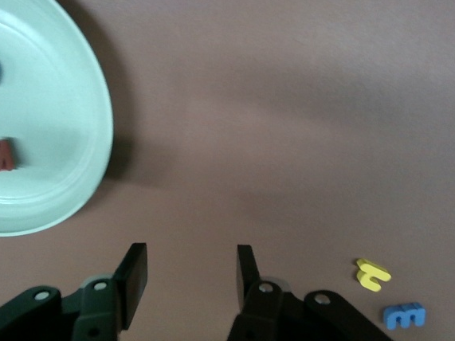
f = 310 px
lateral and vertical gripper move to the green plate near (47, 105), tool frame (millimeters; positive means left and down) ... (109, -91)
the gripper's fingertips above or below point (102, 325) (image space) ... above
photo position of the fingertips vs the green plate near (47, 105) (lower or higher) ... lower
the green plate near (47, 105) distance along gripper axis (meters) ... 0.07
